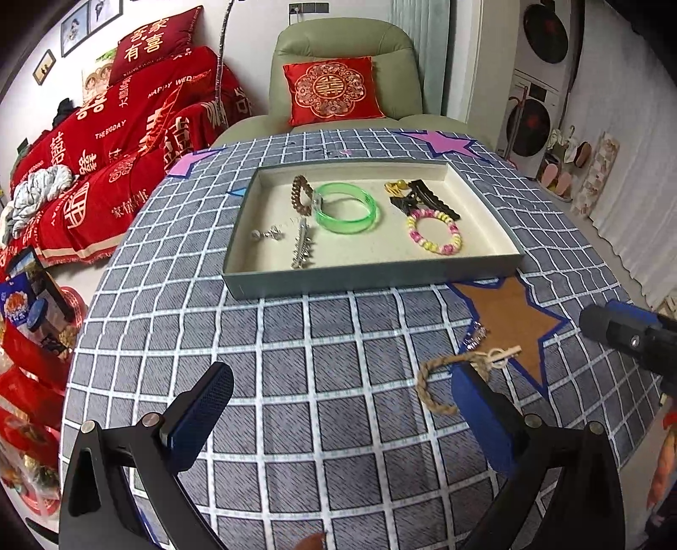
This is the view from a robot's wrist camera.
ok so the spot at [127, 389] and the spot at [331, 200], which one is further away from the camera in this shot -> the spot at [331, 200]
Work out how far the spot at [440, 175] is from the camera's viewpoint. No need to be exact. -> approximately 14 inches
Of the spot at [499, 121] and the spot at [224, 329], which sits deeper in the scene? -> the spot at [499, 121]
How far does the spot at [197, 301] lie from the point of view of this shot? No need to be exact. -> approximately 9 inches
